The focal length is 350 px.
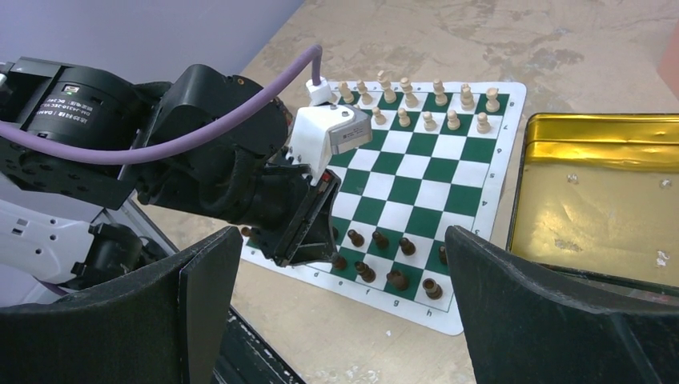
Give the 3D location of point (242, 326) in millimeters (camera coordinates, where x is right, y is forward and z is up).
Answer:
(-133, 443, -164)

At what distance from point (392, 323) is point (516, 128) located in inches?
11.00

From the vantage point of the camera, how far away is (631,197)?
1.117ft

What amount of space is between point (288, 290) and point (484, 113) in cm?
33.1

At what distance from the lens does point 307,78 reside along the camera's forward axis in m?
0.646

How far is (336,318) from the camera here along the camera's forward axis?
0.402 meters

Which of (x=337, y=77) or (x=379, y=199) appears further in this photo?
(x=337, y=77)

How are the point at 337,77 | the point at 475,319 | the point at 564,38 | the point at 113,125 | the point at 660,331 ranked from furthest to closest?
the point at 337,77
the point at 564,38
the point at 113,125
the point at 475,319
the point at 660,331

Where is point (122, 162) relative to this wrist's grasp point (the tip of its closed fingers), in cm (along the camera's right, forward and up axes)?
(-12.2, 4.1, 3.5)

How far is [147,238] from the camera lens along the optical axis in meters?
0.592

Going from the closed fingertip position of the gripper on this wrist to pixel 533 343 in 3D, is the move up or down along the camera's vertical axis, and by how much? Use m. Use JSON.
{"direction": "down", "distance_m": 0.019}

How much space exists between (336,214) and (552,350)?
40.2 centimetres

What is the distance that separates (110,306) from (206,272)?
44 mm

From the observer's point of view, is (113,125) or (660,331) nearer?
(660,331)

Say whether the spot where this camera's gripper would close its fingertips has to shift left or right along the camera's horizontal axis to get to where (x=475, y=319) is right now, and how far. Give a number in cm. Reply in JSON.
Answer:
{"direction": "right", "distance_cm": 4.5}

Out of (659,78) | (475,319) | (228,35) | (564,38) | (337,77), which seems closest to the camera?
(475,319)

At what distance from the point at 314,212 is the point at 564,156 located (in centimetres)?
28.7

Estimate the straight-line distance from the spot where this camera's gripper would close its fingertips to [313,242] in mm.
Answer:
210

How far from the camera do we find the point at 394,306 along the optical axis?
0.383m

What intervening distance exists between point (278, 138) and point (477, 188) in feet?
0.896

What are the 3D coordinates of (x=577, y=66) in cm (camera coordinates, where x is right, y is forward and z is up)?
(29.6, 43.9, 16.9)

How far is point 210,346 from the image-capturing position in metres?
0.115

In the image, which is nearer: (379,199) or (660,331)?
(660,331)

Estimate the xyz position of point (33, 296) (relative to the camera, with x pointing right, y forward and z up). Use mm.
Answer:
(-586, 643, -185)

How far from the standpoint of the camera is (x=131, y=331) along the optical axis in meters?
0.074

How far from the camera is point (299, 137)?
0.307 metres

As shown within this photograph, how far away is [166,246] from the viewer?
572mm
